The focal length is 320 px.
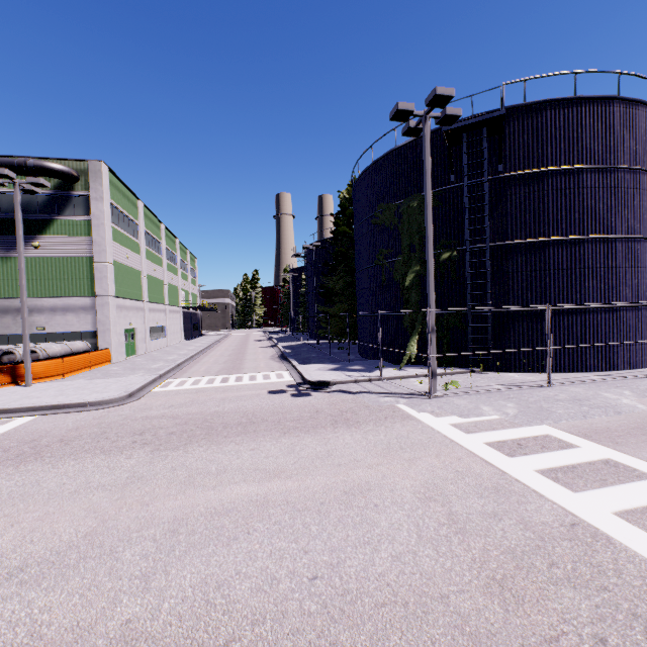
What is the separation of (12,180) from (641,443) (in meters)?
24.8

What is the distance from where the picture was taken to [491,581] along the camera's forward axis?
147 inches

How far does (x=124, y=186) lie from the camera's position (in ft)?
93.5

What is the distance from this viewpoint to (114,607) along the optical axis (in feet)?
11.8

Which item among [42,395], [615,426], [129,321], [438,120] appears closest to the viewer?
[615,426]

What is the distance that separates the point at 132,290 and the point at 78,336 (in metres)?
6.70

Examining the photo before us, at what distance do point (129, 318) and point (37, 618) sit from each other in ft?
94.5

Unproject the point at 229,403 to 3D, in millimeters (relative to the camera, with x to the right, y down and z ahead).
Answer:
(-3476, 2987, 12023)

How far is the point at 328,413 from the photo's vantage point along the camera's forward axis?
10336 millimetres

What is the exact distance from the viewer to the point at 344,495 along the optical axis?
563cm

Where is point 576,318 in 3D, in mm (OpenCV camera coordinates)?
(11387, -205, 14547)

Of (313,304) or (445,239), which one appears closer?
(445,239)

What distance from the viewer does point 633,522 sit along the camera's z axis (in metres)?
4.67

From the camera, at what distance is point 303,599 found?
360cm

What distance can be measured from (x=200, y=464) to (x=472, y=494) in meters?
5.45

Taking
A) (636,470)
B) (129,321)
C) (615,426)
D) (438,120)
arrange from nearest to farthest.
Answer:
(636,470), (615,426), (438,120), (129,321)

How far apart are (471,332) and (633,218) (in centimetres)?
866

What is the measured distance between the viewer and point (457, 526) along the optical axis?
473 centimetres

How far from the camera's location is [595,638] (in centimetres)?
306

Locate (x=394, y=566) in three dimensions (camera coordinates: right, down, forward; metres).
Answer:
(0.88, 3.02, 4.02)

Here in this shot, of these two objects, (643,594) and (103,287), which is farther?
(103,287)

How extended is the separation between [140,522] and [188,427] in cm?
460
